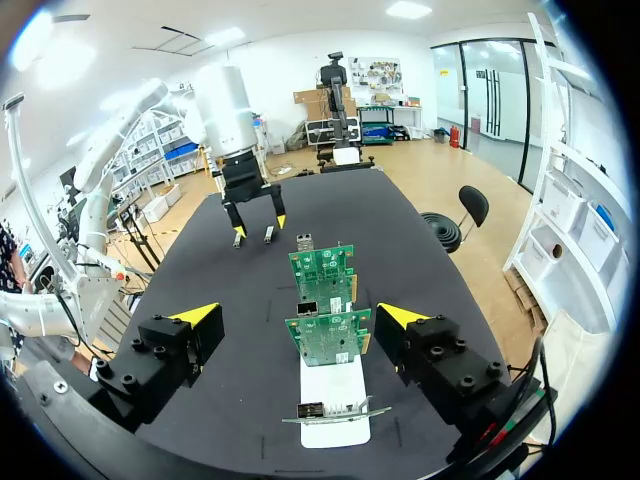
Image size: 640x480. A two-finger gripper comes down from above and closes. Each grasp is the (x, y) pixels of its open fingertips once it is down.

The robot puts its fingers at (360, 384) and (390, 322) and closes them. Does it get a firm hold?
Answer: No

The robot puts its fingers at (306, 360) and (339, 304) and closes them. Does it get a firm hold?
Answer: Yes

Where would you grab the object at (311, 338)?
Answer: [[278, 326], [380, 315]]

